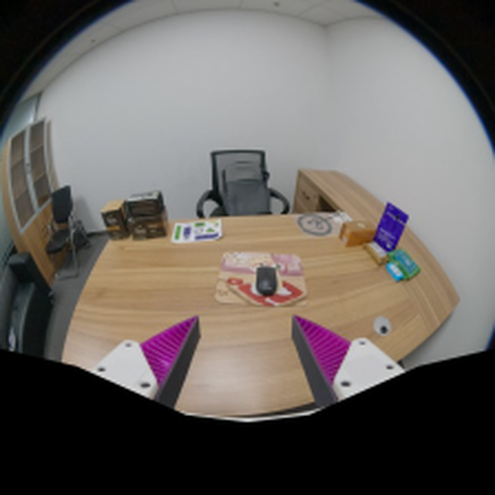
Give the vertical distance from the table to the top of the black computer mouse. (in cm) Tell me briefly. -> Its top is 2.9cm up.
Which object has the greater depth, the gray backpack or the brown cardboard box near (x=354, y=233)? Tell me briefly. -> Probably the gray backpack.
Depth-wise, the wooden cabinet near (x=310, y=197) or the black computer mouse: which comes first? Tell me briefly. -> Looks like the black computer mouse.
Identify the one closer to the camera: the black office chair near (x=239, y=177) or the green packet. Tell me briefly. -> The green packet is closest.
